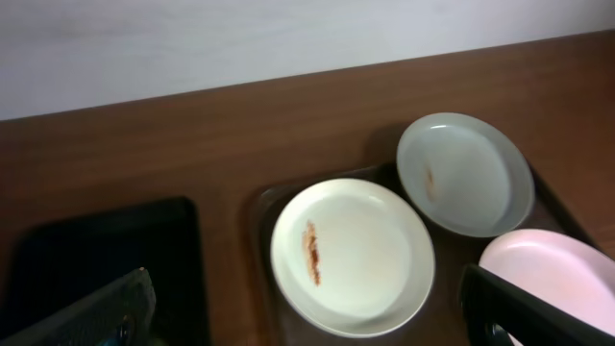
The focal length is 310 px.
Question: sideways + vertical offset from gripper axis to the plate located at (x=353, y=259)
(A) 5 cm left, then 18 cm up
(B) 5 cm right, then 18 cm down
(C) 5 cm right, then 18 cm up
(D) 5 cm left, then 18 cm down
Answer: B

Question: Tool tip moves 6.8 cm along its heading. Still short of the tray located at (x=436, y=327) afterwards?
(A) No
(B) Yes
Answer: B

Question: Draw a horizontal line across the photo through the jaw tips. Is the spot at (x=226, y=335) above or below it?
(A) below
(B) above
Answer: A

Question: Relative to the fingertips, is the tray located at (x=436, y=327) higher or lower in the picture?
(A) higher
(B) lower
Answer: B

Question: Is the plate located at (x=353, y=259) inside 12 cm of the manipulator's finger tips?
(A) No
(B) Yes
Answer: A

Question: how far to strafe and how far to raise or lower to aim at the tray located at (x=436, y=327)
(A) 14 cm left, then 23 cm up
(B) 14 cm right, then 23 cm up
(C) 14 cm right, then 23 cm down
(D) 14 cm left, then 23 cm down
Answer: C

